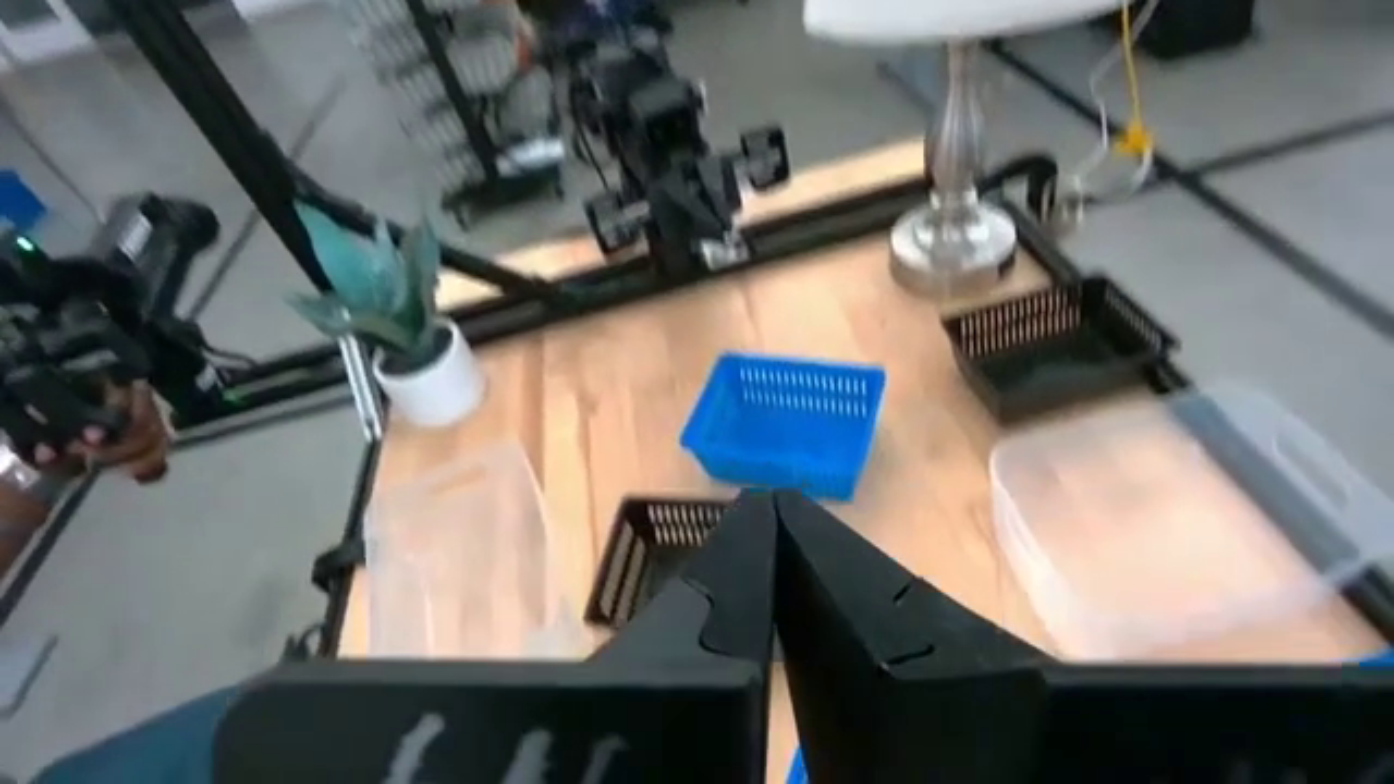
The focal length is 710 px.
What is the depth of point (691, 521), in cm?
55.3
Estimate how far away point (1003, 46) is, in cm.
287.9
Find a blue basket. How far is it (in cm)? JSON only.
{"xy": [780, 423], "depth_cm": 64.9}
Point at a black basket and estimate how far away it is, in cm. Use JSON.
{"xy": [1061, 345], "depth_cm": 63.8}
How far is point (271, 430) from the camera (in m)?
2.279
